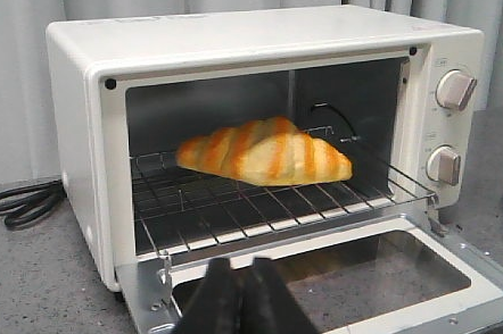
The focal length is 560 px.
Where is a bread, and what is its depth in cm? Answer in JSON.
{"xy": [264, 152], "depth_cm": 47.1}
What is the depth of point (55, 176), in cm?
68.1
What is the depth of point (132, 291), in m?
0.41
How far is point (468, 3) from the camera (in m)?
0.89
